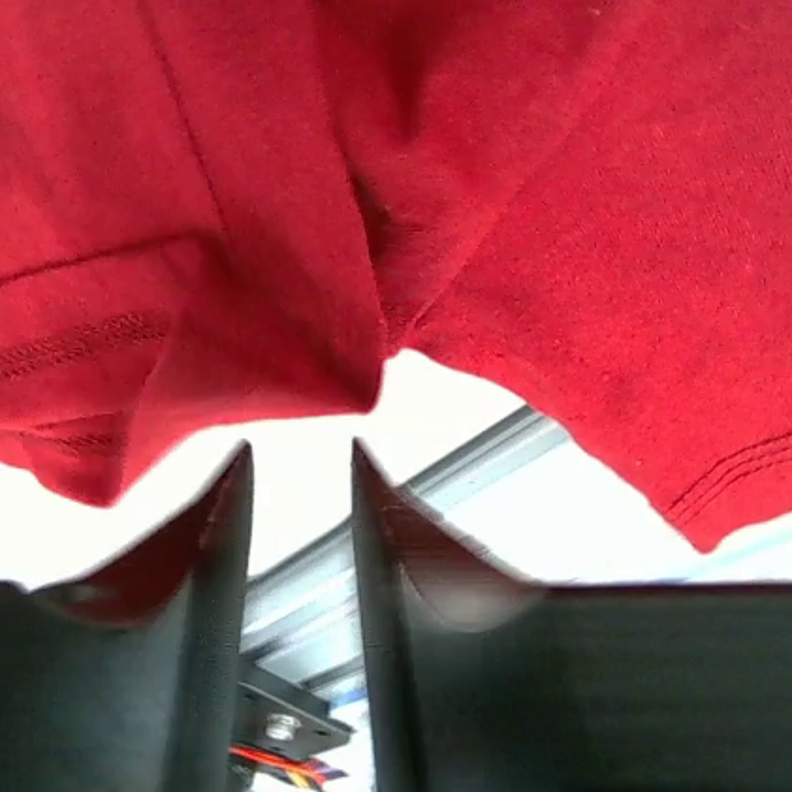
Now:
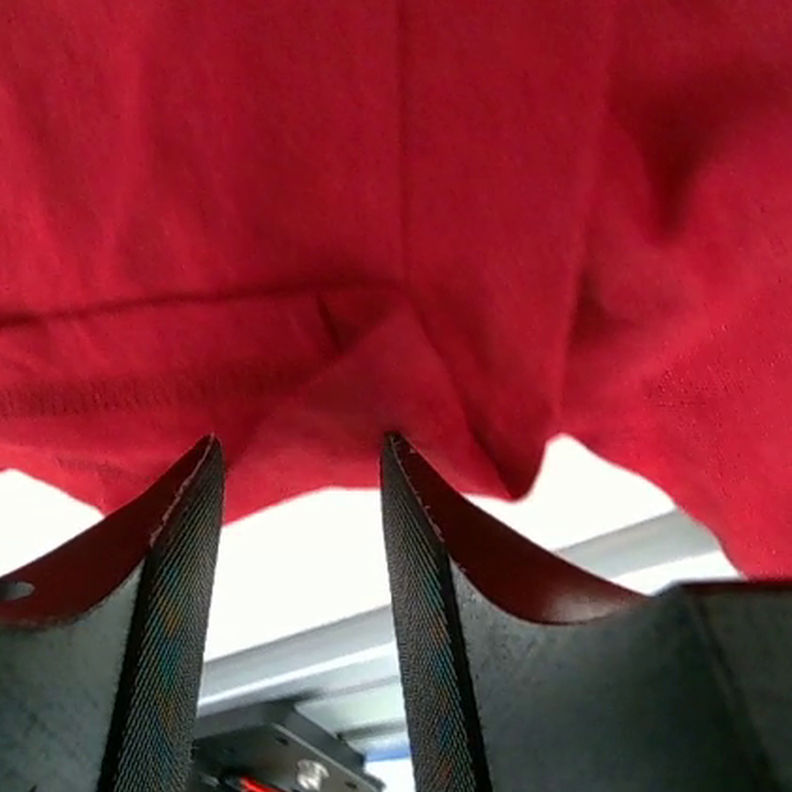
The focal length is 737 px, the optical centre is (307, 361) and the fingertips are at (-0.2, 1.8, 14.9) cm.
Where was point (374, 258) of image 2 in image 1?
[191, 202]
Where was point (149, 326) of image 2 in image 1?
[27, 295]
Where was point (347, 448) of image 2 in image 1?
[224, 386]
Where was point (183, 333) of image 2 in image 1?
[57, 298]
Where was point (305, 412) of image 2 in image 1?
[180, 359]
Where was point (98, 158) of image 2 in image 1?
out of view
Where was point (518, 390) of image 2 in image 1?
[345, 309]
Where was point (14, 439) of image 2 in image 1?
out of view
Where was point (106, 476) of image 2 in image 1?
[25, 443]
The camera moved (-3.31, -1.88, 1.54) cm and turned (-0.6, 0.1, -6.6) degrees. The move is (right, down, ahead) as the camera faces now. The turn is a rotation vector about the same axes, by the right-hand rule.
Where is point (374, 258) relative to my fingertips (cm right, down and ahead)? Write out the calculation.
Match in image 1: (191, 202)
Lens distortion: small
Corrected for the turn = (191, 202) rotated by (0.6, -0.1, 6.6) degrees = (209, 181)
Shift in x = 209 - 374 = -165 px
Pixels from centre = 209 - 307 = -98 px
Depth = (focal length * move right - pixels from centre * move ahead) / shift = (737 * (-3.31) - (-98) * 1.54) / (-165) = (-2439.47 - (-150.92)) / (-165) = -2288.55 / (-165) = 13.9 cm
Right of the camera = (x - centre x) * depth / focal length = (374 - 307) * 13.9 / 737 = 1.3 cm
Down from the camera = (y - centre y) * depth / focal length = (258 - 361) * 13.9 / 737 = -1.9 cm
From the fingertips = (right, down, depth) - fingertips = (1.3, -1.9, 13.9) - (-0.2, 1.8, 14.9) = (1.5, -3.7, -1.0) cm
Is that point where the fingertips would close? no
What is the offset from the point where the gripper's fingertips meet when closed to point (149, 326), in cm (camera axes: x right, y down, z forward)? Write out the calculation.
Match in image 1: (27, 295)
Lens distortion: small
Corrected for the turn = (27, 295) rotated by (0.6, -0.1, 6.6) degrees = (35, 255)
Shift in x = 35 - 149 = -114 px
Pixels from centre = 35 - 307 = -272 px
Depth = (focal length * move right - pixels from centre * move ahead) / shift = (737 * (-3.31) - (-272) * 1.54) / (-114) = (-2439.47 - (-418.88)) / (-114) = -2020.59 / (-114) = 17.7 cm
Right of the camera = (x - centre x) * depth / focal length = (149 - 307) * 17.7 / 737 = -3.8 cm
Down from the camera = (y - centre y) * depth / focal length = (326 - 361) * 17.7 / 737 = -0.8 cm
From the fingertips = (right, down, depth) - fingertips = (-3.8, -0.8, 17.7) - (-0.2, 1.8, 14.9) = (-3.6, -2.6, 2.8) cm
Is that point where the fingertips would close? no
